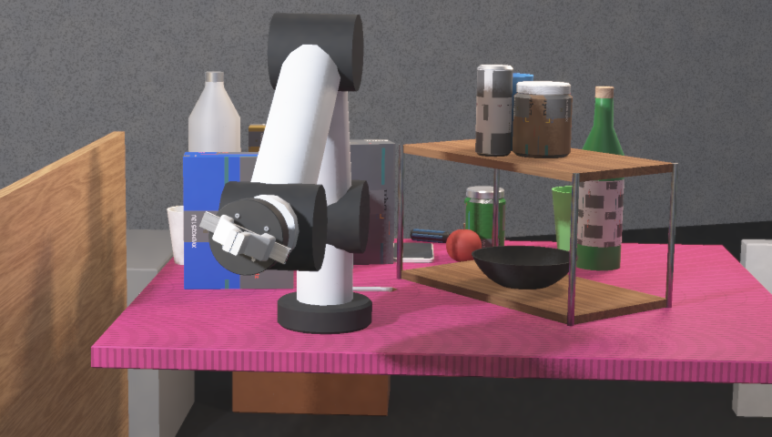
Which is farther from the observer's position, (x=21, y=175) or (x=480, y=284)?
(x=21, y=175)

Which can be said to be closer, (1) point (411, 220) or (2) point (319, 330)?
(2) point (319, 330)

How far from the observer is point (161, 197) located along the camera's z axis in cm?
576.5

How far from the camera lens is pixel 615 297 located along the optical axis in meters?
2.24

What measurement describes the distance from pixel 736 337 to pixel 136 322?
827 millimetres

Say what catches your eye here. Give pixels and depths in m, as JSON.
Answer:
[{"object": "can", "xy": [493, 110], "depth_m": 2.226}, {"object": "phone", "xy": [416, 252], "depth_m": 2.583}]

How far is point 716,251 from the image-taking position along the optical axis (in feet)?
8.79

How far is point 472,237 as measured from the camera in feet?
8.29

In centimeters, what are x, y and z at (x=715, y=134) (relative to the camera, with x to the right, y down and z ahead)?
(146.7, -37.5, 671.1)

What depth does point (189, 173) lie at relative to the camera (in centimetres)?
227.4

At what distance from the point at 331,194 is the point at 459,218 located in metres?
4.28

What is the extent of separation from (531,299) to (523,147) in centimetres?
22.4

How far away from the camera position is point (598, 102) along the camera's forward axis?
2.48 metres

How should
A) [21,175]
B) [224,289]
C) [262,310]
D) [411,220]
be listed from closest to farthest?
[262,310] < [224,289] < [21,175] < [411,220]

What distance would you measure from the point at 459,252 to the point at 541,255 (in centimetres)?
18.9

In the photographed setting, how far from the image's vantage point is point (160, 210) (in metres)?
5.77

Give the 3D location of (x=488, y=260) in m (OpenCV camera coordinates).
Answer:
(0.160, 0.066, 2.357)

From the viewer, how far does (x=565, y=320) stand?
211.8cm
